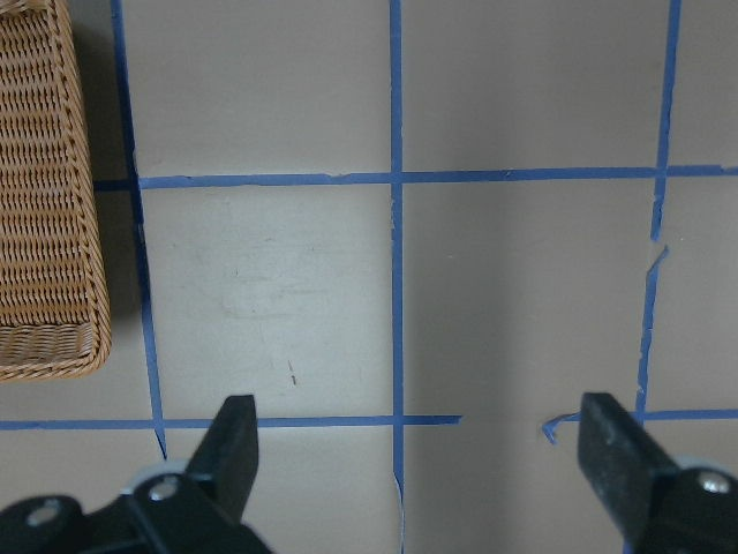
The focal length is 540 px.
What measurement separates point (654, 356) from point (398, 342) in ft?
0.817

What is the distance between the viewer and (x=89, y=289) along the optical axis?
455 millimetres

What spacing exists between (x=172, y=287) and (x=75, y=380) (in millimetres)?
140

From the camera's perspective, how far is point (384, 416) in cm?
53.7

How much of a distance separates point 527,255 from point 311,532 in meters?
0.361

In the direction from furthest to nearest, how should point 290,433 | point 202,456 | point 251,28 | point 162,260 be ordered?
1. point 290,433
2. point 162,260
3. point 251,28
4. point 202,456

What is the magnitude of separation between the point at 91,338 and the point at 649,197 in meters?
0.510

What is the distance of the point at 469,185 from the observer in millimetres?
490

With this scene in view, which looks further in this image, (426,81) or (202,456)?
(426,81)

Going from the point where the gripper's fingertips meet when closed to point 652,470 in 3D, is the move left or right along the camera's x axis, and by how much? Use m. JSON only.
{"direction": "right", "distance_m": 0.043}

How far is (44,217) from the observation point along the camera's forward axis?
486 mm

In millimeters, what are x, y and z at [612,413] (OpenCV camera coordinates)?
(56, 33, 128)

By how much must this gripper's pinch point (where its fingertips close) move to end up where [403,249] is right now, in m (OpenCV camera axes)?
(0.011, -0.062, 0.343)

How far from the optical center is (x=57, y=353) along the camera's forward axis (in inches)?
18.63

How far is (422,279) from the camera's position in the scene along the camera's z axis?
0.508m

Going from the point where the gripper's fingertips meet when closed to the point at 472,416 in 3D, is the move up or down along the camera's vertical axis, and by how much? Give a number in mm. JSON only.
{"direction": "down", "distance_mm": 101}

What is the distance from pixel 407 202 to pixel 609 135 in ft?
0.618

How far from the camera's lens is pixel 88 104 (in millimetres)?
477

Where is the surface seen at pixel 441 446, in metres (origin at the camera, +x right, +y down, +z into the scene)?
(0.063, 0.172, 0.544)

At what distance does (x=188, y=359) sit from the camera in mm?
527

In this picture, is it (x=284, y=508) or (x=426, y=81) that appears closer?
(x=426, y=81)

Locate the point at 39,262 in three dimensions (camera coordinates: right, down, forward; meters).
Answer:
(-0.311, -0.012, 0.494)

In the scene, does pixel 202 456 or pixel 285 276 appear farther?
pixel 285 276

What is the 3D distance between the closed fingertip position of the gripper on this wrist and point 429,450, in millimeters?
412

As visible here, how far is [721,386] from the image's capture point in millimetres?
530

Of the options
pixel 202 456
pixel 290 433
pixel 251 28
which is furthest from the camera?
pixel 290 433

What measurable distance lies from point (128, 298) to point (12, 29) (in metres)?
0.249
